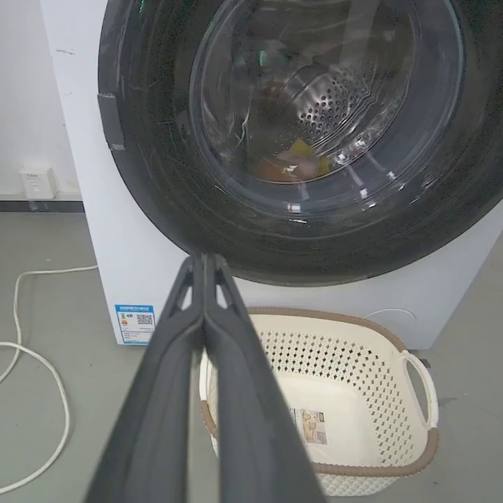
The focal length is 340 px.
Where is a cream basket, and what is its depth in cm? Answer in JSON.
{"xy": [339, 360], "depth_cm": 61.4}
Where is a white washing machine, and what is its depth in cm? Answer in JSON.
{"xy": [309, 133], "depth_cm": 45.3}
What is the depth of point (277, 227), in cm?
48.2
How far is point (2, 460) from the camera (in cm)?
54.0
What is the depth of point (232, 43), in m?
0.387
